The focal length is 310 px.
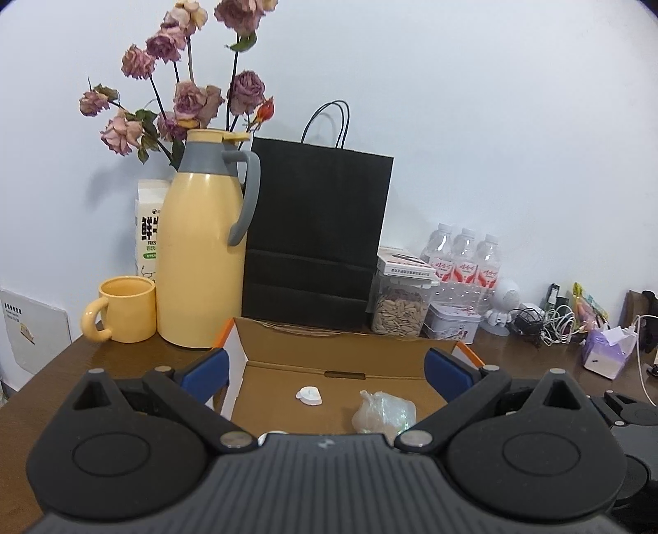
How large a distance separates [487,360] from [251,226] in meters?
0.51

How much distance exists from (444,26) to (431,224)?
496 mm

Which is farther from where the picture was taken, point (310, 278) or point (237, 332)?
point (310, 278)

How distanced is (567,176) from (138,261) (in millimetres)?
1013

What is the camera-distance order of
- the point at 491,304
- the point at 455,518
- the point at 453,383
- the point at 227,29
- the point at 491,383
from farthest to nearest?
the point at 491,304
the point at 227,29
the point at 453,383
the point at 491,383
the point at 455,518

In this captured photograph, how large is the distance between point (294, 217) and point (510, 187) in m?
0.52

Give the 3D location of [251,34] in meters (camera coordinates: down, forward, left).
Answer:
(-0.317, 0.305, 0.101)

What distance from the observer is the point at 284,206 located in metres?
0.52

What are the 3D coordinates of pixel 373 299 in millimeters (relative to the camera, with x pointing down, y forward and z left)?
(48, 581, -88)

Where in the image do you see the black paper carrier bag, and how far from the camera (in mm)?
(317, 234), 530 mm

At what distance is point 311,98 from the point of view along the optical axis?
55.9 cm

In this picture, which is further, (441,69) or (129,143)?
(441,69)

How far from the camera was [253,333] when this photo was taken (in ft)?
1.27

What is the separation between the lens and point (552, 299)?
0.67m

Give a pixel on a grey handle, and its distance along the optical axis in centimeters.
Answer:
(253, 187), 36.1 centimeters

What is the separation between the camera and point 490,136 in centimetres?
59.0

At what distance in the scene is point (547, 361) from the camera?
0.53 m

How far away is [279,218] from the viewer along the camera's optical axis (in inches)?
20.59

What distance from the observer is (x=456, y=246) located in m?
0.64
